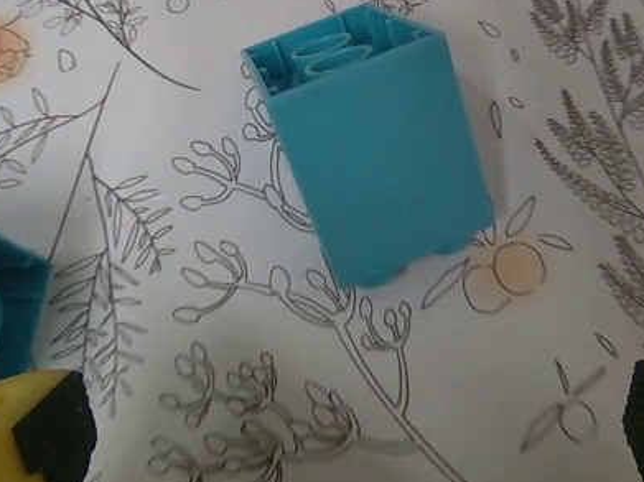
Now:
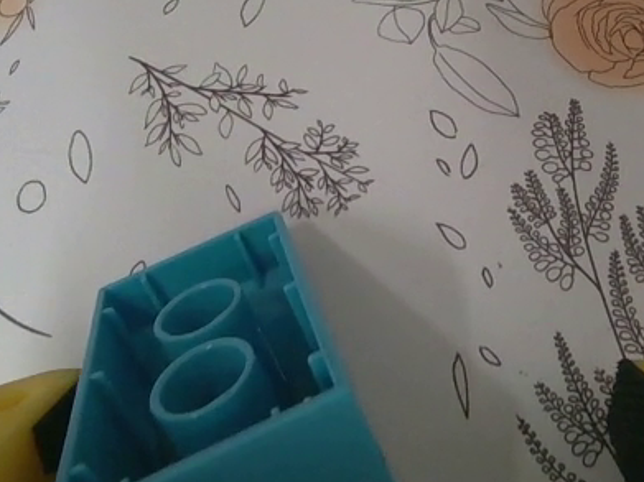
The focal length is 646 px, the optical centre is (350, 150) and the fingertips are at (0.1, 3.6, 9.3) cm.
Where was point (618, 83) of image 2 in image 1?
out of view
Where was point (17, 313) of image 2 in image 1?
[174, 76]
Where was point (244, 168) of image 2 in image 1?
out of view
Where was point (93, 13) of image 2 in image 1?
out of view
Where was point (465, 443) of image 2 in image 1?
[498, 153]
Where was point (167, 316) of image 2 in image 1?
[298, 53]
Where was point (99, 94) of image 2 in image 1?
out of view
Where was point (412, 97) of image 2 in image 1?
out of view
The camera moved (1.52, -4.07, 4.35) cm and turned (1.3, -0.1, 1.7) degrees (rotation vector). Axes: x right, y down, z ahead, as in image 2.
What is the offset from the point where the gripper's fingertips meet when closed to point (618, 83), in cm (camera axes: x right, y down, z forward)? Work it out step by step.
Match in image 1: out of view, so can't triangulate
Depth ≈ 12.0 cm
Right of the camera = (x - centre x) × depth / focal length = (618 - 350) × 12.0 / 646 = 5.0 cm
Down from the camera = (y - centre y) × depth / focal length = (83 - 150) × 12.0 / 646 = -1.2 cm
From the fingertips = (right, down, depth) - fingertips = (5.0, -1.2, 12.0) - (0.1, 3.6, 9.3) = (4.9, -4.8, 2.7) cm
If I closed now, would that point be between the fingertips? no
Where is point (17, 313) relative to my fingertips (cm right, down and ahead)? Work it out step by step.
Match in image 1: (174, 76)
Lens distortion: small
With the camera's turn undone = (174, 76) rotated by (-1.3, 0.1, -1.7) degrees = (174, 96)
Parallax in y = 96 - 313 = -217 px
Pixels from centre = 96 - 150 = -54 px
Depth = (focal length × move down - pixels from centre × move ahead) / parallax = (646 × (-4.07) - (-54) × 4.35) / (-217) = (-2629.22 - (-234.9)) / (-217) = -2394.32 / (-217) = 11.0 cm
Right of the camera = (x - centre x) × depth / focal length = (17 - 350) × 11.0 / 646 = -5.7 cm
Down from the camera = (y - centre y) × depth / focal length = (313 - 150) × 11.0 / 646 = 2.8 cm
From the fingertips = (right, down, depth) - fingertips = (-5.7, 2.8, 11.0) - (0.1, 3.6, 9.3) = (-5.8, -0.8, 1.7) cm
If I closed now, would that point be between the fingertips? no
